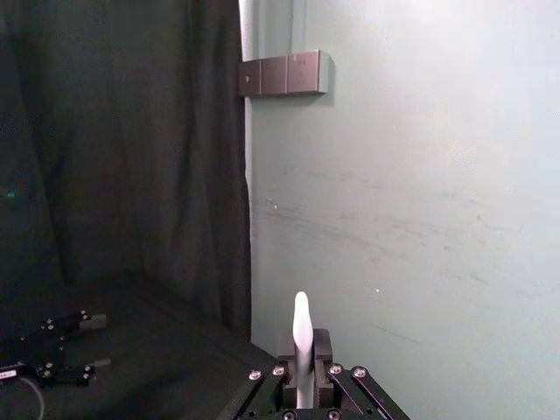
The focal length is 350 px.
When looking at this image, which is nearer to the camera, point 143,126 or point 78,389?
point 78,389

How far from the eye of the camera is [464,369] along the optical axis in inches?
27.05

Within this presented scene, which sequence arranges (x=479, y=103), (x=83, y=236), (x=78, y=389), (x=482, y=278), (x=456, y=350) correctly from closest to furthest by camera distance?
(x=78, y=389), (x=479, y=103), (x=482, y=278), (x=456, y=350), (x=83, y=236)

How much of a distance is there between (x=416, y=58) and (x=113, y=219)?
793 millimetres

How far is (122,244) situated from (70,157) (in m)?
0.257

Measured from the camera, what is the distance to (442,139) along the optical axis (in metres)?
0.641

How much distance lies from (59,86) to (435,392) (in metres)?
1.051

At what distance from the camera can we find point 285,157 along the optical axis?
0.904 m

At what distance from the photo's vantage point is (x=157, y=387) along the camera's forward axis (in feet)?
1.762

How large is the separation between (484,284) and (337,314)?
357 mm

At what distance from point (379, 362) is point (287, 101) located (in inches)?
26.66

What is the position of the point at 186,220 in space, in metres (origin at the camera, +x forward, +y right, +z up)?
(0.974, -0.262, -0.027)

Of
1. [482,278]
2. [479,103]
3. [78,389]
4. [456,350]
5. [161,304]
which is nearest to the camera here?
[78,389]

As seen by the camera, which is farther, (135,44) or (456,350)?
(135,44)

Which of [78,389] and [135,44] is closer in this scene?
[78,389]

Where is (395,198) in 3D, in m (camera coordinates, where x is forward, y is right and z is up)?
(0.725, 0.243, 0.026)

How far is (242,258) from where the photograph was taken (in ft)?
3.332

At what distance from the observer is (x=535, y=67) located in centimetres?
53.3

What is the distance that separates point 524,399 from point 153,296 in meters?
0.787

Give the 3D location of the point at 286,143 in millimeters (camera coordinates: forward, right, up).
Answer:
(896, 18, 173)

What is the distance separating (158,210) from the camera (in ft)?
3.072

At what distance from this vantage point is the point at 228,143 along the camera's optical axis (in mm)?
950

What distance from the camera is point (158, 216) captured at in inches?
37.05
